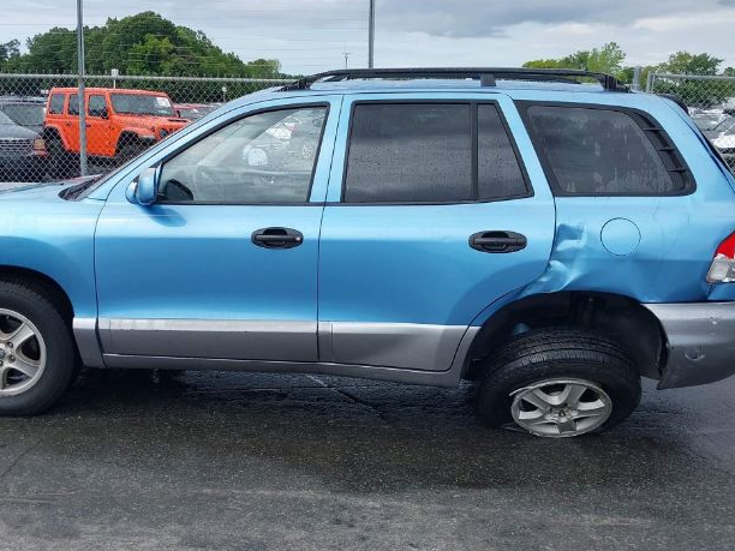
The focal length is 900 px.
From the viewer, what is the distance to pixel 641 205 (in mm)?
4258

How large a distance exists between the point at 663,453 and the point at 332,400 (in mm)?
1807

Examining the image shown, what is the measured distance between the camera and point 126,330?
4471 millimetres

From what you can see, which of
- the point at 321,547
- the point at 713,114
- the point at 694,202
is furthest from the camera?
the point at 713,114

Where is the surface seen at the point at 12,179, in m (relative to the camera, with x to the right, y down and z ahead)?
(-4.82, -1.30, 11.95)

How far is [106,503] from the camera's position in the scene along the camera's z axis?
381cm

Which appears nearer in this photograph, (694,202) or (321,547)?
(321,547)

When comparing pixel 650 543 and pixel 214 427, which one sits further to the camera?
pixel 214 427

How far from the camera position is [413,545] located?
3557mm

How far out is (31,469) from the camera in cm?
412

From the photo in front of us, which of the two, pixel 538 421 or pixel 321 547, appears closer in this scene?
pixel 321 547

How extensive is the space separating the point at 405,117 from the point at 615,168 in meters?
1.05

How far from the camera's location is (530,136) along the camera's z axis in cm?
438

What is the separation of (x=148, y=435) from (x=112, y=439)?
0.60ft

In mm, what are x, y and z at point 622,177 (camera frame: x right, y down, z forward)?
(1225, -475, 4352)

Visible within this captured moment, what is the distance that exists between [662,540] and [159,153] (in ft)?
9.58

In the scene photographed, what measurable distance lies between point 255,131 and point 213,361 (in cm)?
118

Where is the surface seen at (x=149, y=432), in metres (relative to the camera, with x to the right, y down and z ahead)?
(-1.13, 0.81, 4.61)

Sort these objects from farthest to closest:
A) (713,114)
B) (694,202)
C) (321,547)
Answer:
1. (713,114)
2. (694,202)
3. (321,547)

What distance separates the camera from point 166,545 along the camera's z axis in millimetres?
3483

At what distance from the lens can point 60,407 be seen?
16.1 ft

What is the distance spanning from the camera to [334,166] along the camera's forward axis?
14.4 feet

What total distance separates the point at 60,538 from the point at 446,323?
195 cm
